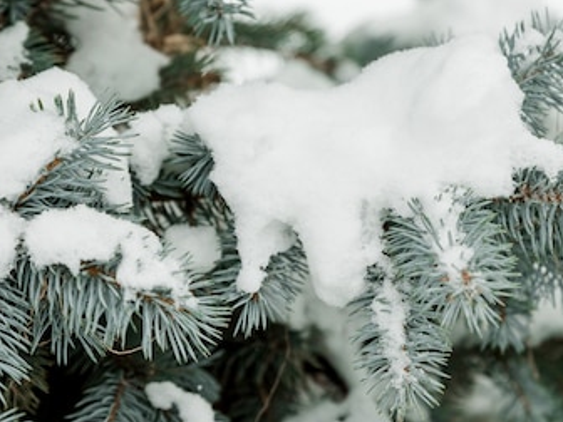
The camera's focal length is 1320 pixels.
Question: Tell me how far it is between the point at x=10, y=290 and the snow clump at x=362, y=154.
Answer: 14.6 cm

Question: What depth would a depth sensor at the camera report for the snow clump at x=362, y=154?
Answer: 53.1 cm

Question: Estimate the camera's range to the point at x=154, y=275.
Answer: 49.3 cm

